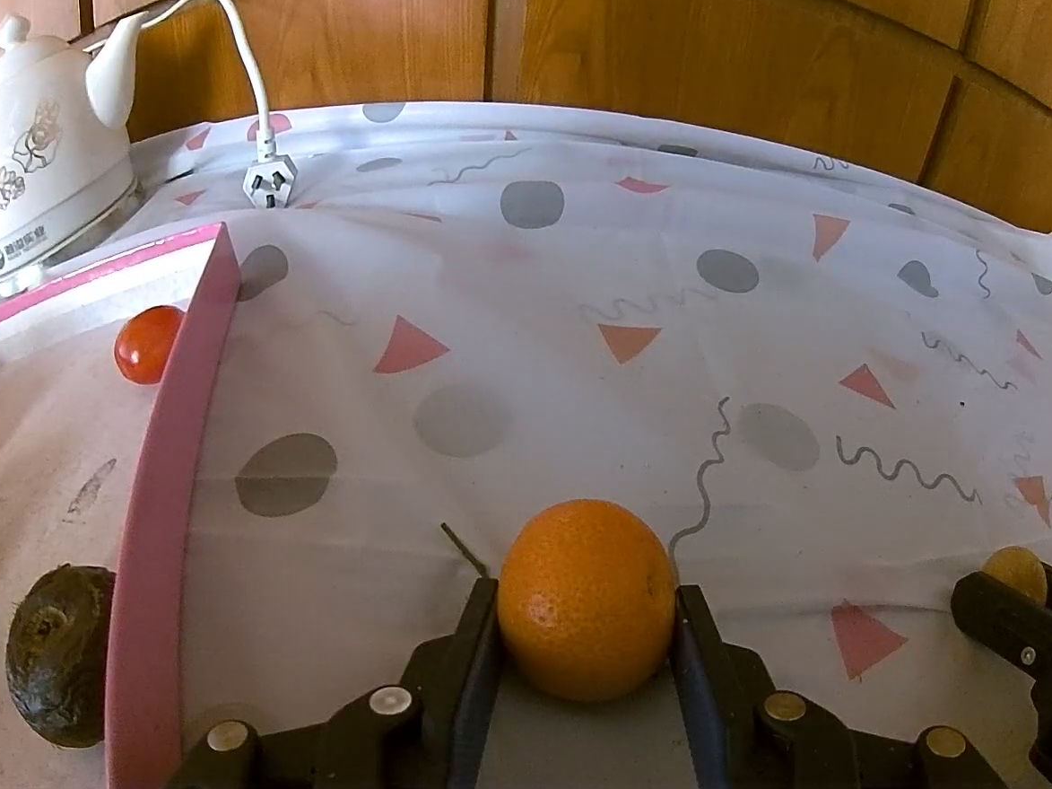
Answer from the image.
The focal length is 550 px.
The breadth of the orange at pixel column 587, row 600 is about 1.4 in.
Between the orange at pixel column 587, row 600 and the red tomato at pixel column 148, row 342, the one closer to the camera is the orange.
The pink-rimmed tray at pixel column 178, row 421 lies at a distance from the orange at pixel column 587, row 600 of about 4.6 in.
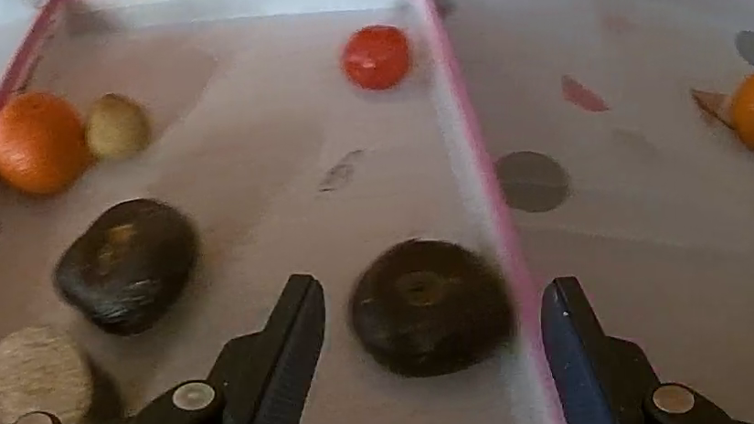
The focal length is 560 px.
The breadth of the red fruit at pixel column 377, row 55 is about 1.2 in.
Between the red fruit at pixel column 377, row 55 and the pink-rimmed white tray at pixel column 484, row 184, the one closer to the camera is the pink-rimmed white tray.
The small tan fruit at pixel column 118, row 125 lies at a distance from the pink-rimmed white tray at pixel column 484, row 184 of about 5.2 in.
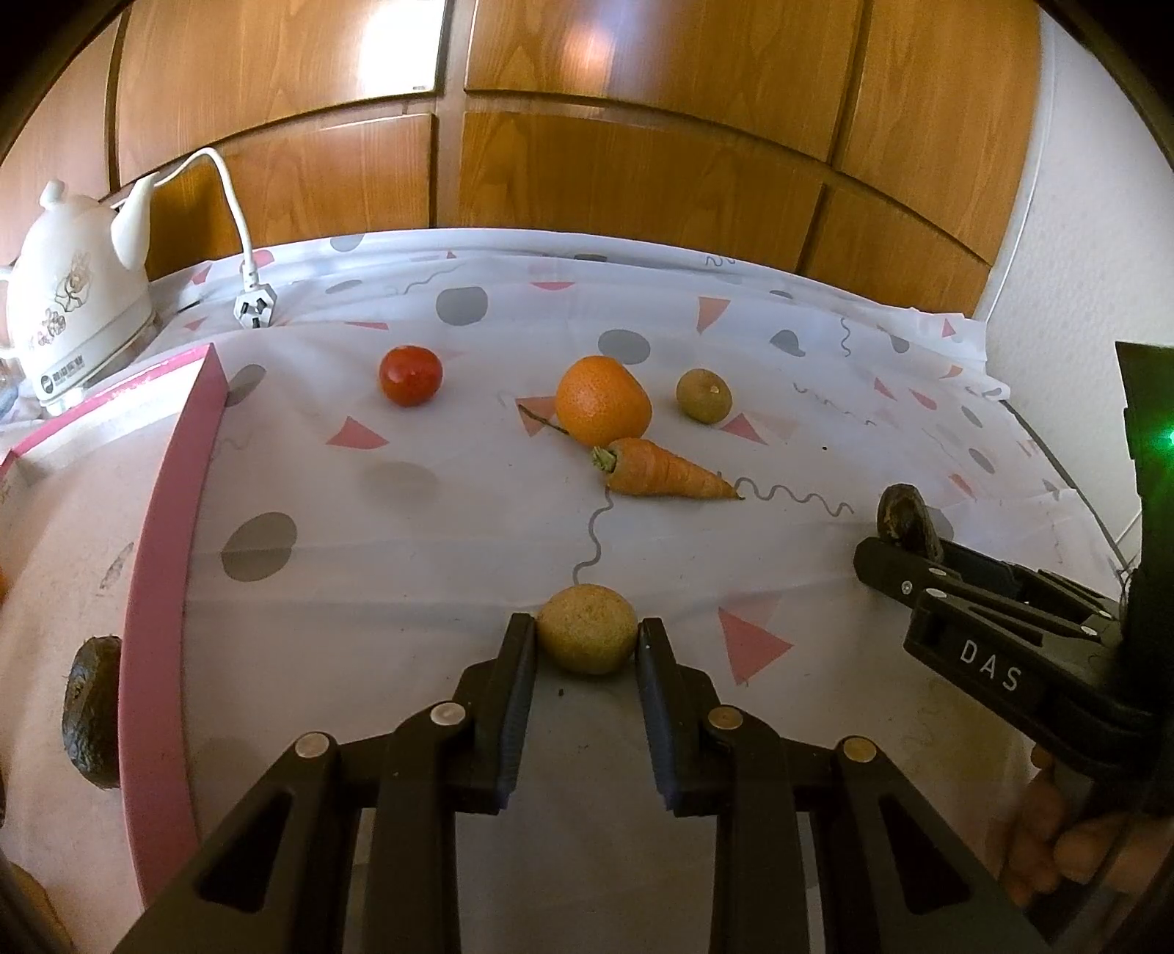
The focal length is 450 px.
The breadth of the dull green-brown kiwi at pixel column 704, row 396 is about 1.1 in.
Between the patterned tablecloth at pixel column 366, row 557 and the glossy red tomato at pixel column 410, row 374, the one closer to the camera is the patterned tablecloth.
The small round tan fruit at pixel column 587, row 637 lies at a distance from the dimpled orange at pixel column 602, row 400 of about 3.7 in.
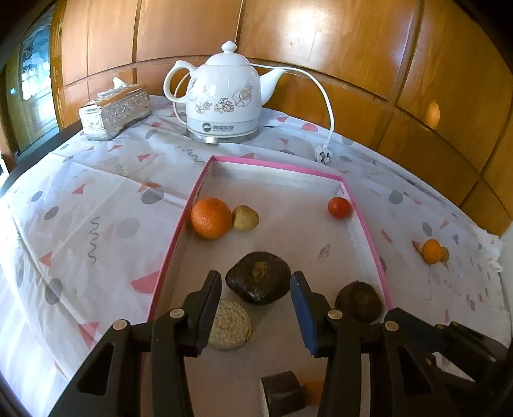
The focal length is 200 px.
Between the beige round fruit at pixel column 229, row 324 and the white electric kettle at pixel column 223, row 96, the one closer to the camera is the beige round fruit.
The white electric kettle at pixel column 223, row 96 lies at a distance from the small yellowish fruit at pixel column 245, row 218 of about 8.7 in.
